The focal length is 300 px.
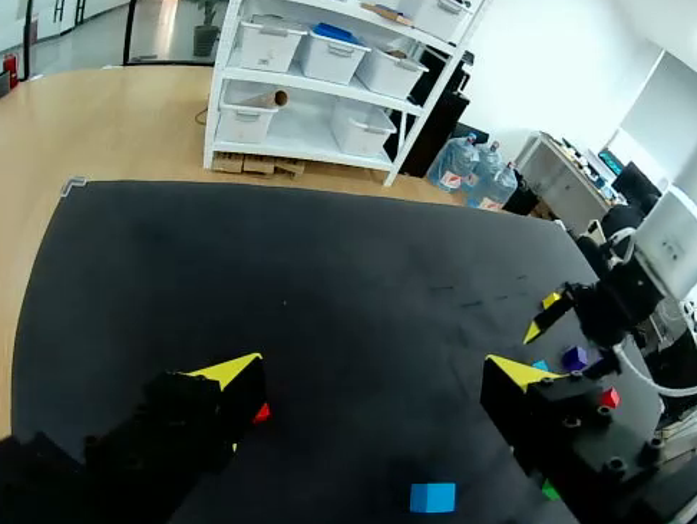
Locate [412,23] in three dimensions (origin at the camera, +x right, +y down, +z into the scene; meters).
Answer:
(0.270, -1.089, 1.043)

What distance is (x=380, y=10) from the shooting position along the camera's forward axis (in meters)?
1.000

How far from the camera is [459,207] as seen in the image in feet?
1.895

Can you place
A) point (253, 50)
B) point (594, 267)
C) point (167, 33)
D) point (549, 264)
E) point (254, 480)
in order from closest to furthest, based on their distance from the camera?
1. point (254, 480)
2. point (549, 264)
3. point (253, 50)
4. point (594, 267)
5. point (167, 33)

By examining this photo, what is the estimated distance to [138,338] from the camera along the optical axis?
228 millimetres

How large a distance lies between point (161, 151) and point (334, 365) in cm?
170.1

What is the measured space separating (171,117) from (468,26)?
189.0 cm

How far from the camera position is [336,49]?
111.5cm

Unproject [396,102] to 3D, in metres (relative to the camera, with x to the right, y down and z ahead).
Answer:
(0.239, -0.828, 1.402)

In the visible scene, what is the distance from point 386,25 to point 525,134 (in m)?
2.075

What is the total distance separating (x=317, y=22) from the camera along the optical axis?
50.59 inches

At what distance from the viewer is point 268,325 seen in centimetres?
29.1

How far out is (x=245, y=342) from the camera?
0.888 feet

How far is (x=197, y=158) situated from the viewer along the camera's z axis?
1467 mm

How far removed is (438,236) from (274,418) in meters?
0.375

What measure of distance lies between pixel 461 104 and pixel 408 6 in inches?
29.34

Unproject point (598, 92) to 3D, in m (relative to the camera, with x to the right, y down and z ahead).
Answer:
(2.607, -1.776, 1.968)

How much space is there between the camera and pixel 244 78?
1.108 m

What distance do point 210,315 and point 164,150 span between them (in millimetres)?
1627

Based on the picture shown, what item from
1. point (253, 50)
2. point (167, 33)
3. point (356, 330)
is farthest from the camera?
point (167, 33)

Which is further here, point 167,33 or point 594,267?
point 167,33

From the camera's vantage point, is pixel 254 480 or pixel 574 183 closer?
pixel 254 480

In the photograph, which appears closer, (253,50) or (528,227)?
(528,227)
